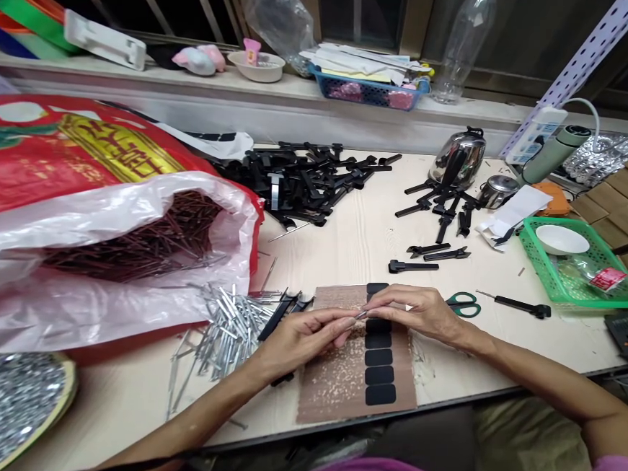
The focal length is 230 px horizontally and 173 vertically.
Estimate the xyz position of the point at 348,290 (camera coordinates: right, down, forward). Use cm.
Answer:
(5.6, 12.5, 40.0)

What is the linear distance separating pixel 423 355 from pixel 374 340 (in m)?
0.08

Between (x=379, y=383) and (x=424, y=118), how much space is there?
0.84m

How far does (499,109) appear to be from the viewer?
584 millimetres

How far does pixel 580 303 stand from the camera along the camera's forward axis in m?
0.27

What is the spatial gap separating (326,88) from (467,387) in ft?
2.71

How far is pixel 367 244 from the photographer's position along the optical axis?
0.48 meters

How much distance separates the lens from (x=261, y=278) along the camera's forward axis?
0.46 meters

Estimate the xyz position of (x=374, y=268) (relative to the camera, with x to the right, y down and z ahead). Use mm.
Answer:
(111, 84, 437)

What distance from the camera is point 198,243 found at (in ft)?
1.70

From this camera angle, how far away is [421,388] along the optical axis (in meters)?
0.29

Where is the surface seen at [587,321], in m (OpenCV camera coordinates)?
(0.504, 0.220, 0.288)

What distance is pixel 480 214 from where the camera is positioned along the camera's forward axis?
517 mm

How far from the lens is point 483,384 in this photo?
270 millimetres

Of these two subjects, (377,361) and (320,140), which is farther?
(320,140)

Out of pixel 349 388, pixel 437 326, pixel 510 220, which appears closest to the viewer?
pixel 437 326

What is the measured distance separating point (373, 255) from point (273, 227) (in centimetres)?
22.0

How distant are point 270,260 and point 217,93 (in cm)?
55.0

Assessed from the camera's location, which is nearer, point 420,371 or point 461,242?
point 420,371

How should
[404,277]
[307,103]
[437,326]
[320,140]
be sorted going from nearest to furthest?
[437,326]
[404,277]
[307,103]
[320,140]

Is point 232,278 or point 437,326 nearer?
point 437,326

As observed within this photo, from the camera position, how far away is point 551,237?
0.37 metres

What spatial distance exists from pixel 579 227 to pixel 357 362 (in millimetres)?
608
